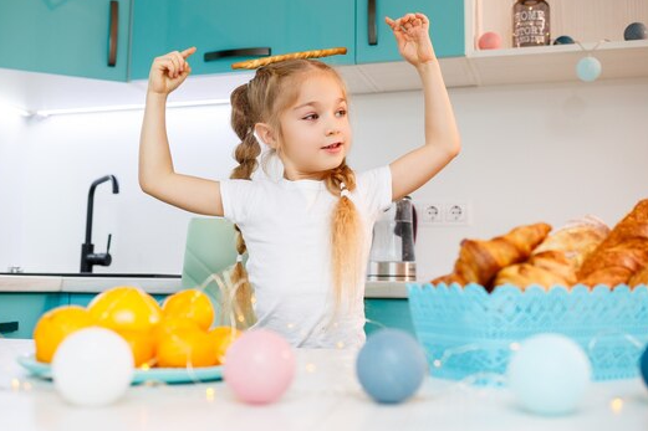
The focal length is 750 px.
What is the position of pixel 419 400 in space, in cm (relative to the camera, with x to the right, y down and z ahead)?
(7, 13, 53)

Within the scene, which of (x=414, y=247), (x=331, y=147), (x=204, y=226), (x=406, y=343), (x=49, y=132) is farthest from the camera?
(x=49, y=132)

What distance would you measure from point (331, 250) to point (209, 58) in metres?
1.08

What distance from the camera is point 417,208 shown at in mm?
2325

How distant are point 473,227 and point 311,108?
1003 millimetres

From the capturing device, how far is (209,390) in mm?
546

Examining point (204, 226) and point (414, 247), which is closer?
point (204, 226)

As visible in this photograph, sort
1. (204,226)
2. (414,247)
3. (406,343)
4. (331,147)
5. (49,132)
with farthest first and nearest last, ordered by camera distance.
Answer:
(49,132)
(414,247)
(204,226)
(331,147)
(406,343)

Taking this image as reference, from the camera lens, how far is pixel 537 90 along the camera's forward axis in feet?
7.47

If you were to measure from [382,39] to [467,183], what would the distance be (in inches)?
20.9

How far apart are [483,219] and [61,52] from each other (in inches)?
54.6

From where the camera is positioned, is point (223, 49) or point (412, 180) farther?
point (223, 49)

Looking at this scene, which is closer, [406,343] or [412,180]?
[406,343]

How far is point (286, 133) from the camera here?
4.84ft

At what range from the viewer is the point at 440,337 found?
634mm

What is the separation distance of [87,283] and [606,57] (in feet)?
5.01

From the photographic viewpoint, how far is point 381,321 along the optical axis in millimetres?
1848

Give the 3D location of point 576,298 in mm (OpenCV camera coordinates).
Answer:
(196, 65, 582)

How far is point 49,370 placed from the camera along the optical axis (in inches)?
22.9

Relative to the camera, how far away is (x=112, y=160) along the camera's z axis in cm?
270

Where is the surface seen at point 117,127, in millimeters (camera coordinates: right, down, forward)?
(-754, -323, 2709)

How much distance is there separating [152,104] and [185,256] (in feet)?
2.10

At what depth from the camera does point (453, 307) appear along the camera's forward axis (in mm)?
599
